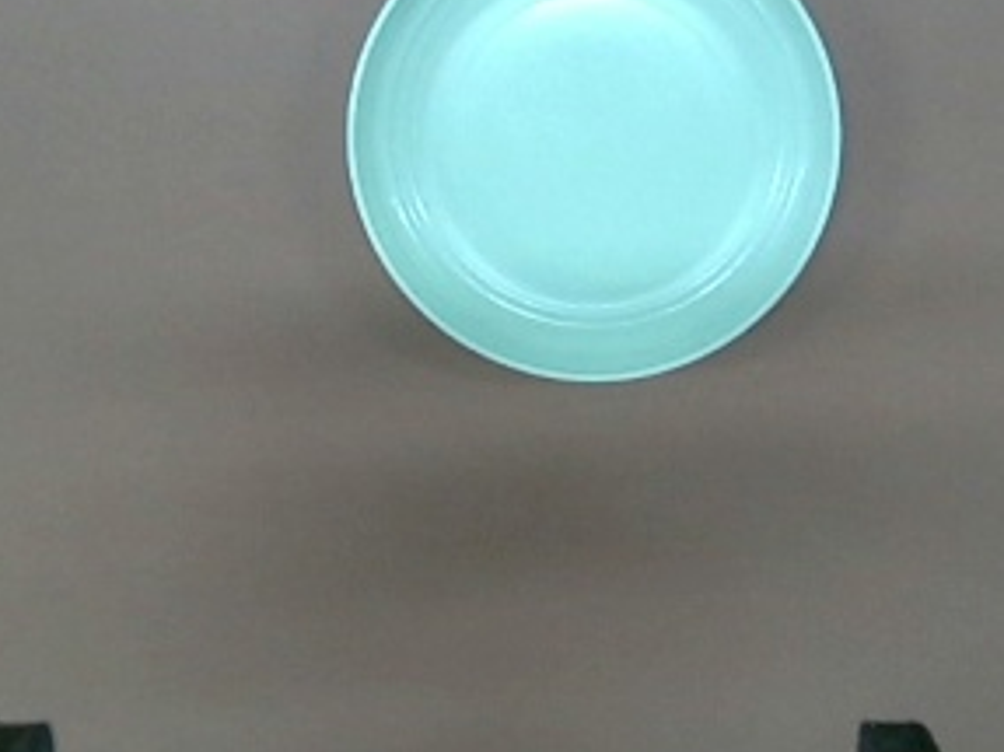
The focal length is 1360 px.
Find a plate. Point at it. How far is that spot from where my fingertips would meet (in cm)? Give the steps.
Where the fingertips would meet: pixel (461, 751), depth ≈ 16.4 cm
Plate: pixel (592, 99), depth ≈ 56.1 cm
Forward = object depth - fingertip depth = 56.1 - 16.4 = 39.7 cm
Right of the fingertips ≈ 3.0 cm
Down from the fingertips ≈ -12.0 cm
Straight-line distance = √(forward² + right² + down²) = √(39.7² + 3.0² + (-12.0)²) = 41.6 cm
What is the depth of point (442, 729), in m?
0.62
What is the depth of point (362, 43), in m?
0.56
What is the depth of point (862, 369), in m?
0.58
